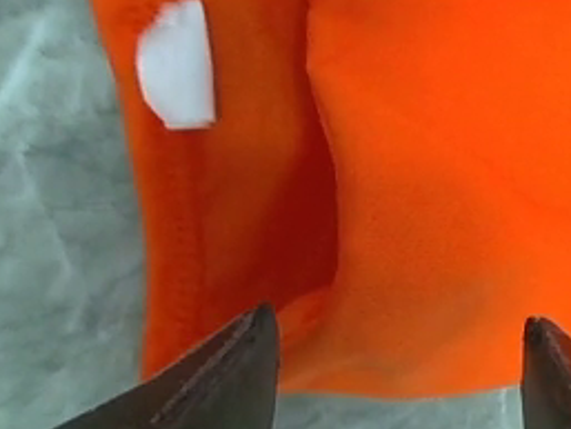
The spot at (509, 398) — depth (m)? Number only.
0.238
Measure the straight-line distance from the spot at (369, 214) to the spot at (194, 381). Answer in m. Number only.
0.086
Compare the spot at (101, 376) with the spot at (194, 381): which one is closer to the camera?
spot at (194, 381)
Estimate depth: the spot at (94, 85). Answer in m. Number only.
0.191
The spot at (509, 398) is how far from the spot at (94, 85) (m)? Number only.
0.137
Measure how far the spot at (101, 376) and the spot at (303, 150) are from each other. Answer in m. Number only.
0.068
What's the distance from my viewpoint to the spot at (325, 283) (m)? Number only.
0.211
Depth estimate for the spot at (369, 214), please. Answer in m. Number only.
0.190
